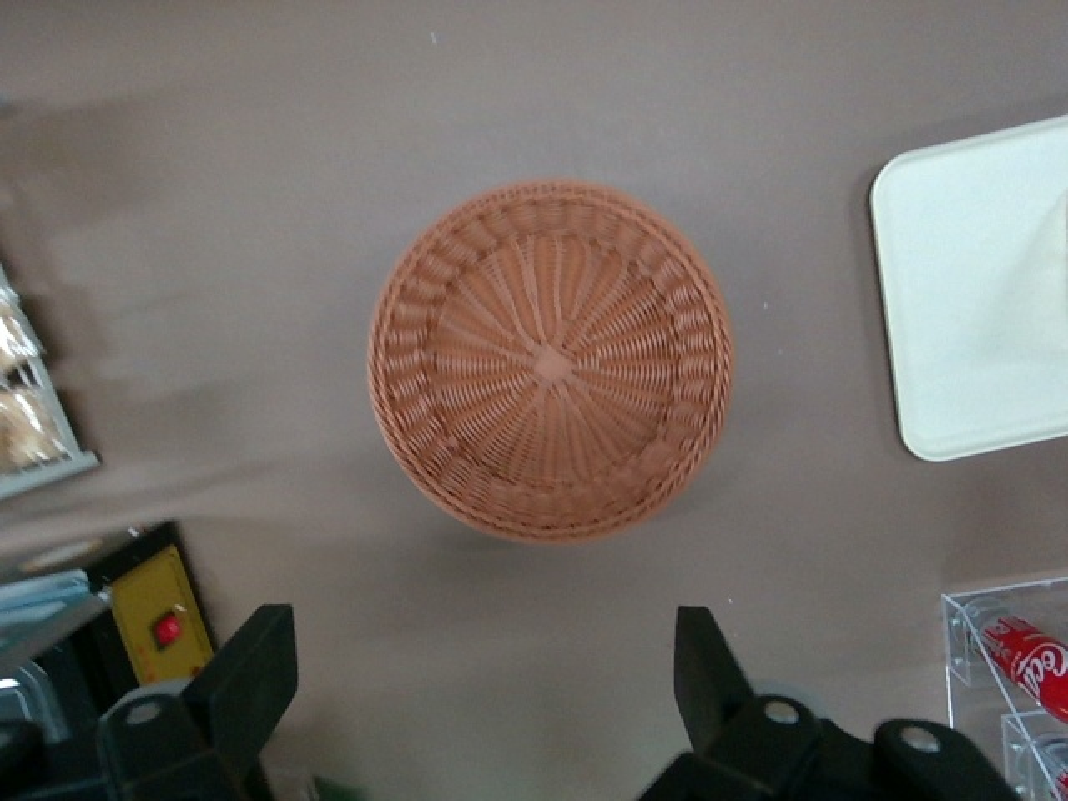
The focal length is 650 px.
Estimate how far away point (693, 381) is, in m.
0.54
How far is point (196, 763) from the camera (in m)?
0.09
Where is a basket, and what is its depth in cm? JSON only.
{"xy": [551, 367], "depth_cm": 56.2}
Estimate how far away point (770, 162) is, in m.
0.54
